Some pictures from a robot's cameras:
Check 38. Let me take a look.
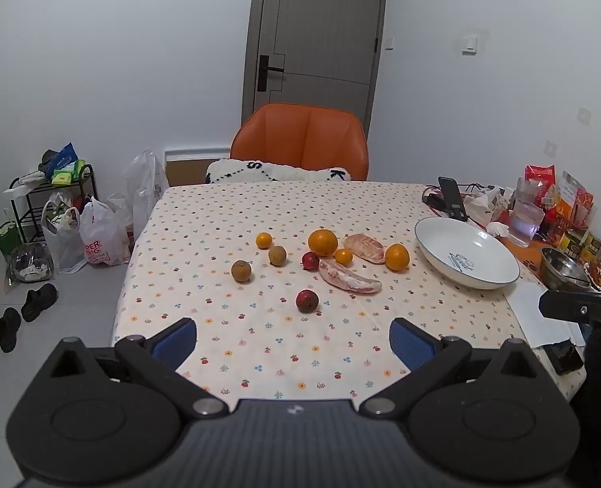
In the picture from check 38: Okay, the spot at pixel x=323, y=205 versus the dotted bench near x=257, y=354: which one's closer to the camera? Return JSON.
{"answer": "dotted bench near x=257, y=354"}
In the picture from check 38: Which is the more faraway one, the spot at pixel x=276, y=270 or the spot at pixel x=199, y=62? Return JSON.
{"answer": "spot at pixel x=199, y=62"}
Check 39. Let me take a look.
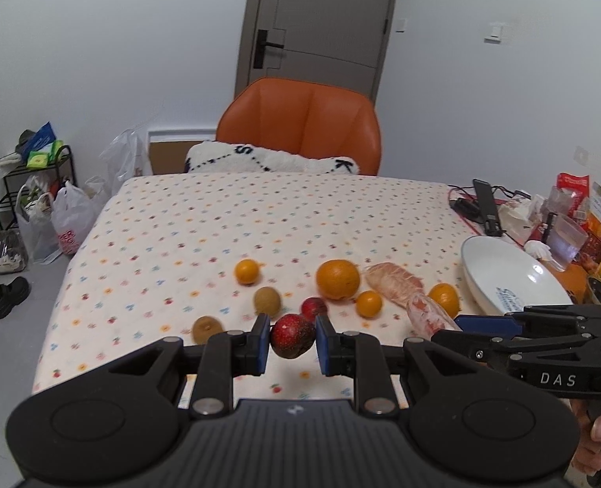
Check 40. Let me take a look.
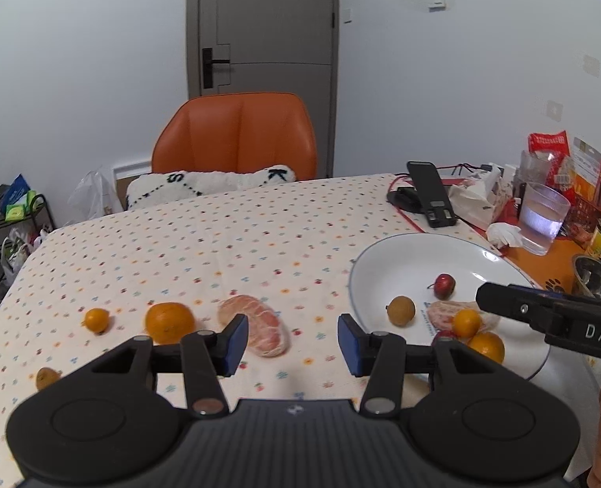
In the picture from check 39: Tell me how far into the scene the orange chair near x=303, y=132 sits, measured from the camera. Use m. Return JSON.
{"answer_m": 0.8}
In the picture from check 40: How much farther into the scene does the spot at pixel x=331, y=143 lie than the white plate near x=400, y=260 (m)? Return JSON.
{"answer_m": 1.5}
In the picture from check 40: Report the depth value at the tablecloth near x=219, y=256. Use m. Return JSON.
{"answer_m": 0.3}
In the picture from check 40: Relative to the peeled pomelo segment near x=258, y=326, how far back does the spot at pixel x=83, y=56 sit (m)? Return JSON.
{"answer_m": 0.8}
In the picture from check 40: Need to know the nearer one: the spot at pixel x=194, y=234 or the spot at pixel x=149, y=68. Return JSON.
{"answer": "spot at pixel x=194, y=234"}
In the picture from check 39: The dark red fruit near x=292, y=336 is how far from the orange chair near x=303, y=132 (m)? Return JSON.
{"answer_m": 0.8}
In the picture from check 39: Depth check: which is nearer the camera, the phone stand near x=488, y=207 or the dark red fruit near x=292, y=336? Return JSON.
{"answer": "dark red fruit"}
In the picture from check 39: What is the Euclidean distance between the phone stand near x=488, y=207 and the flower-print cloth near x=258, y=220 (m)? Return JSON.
{"answer_m": 0.4}
